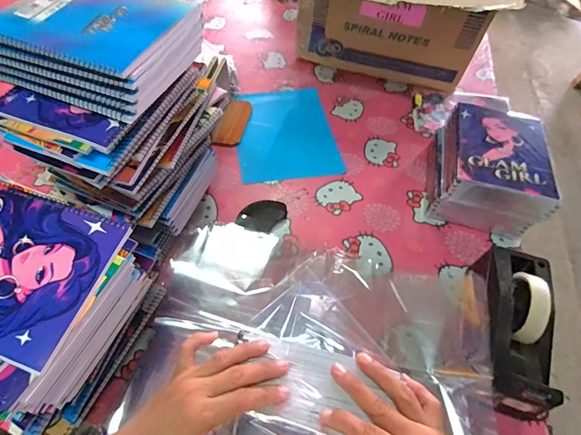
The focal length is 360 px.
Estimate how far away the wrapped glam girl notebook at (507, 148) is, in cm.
61.6
